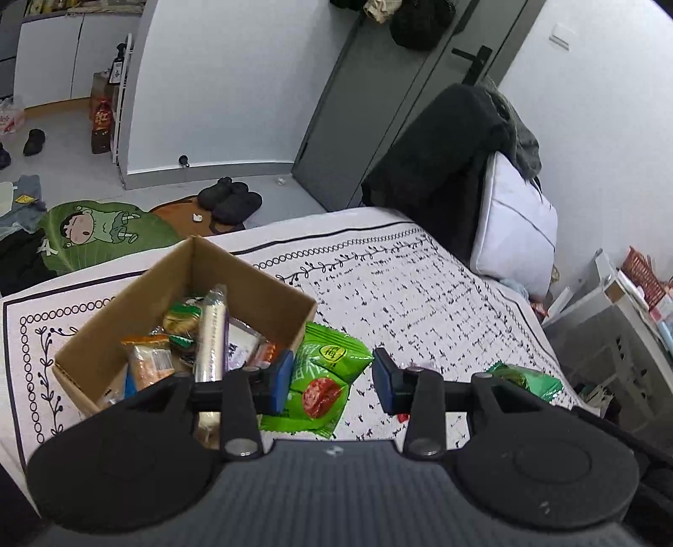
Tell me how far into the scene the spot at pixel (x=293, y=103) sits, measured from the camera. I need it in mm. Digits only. 1330
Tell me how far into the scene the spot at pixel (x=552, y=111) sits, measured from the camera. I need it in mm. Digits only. 723
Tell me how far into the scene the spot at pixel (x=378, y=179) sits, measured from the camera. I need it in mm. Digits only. 664
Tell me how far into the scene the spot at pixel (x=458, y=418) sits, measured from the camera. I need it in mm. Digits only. 360
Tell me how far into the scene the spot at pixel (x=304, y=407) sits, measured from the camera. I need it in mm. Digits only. 124
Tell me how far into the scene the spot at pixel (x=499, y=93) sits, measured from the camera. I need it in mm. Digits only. 628
